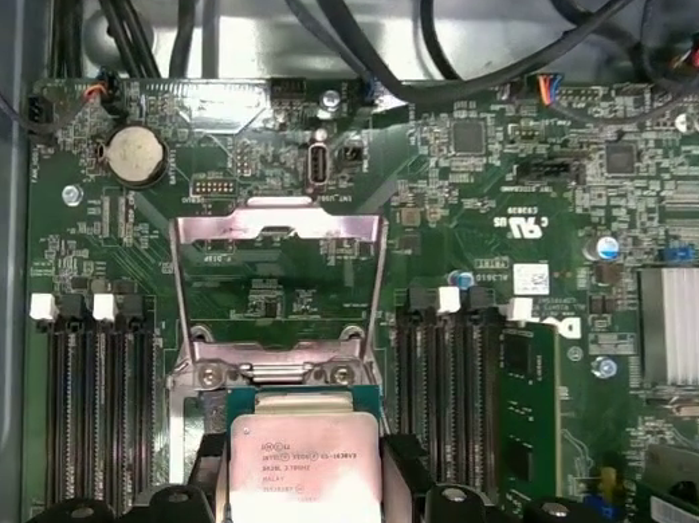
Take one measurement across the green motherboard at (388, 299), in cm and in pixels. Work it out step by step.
Real size ~ 21.9 cm
Endpoints: (27, 297), (640, 302)
Apparent size = sqrt((640 - 27)**2 + (302 - 297)**2) = 613 px
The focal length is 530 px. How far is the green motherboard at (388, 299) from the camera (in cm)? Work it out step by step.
Depth = focal length * real size / apparent size = 530 * 21.9 / 613 = 18.9 cm
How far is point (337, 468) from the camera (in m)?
0.153
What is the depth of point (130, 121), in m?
0.196
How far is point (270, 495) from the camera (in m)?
0.153
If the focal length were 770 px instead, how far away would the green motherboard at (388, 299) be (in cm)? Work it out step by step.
Depth = focal length * real size / apparent size = 770 * 21.9 / 613 = 27.5 cm
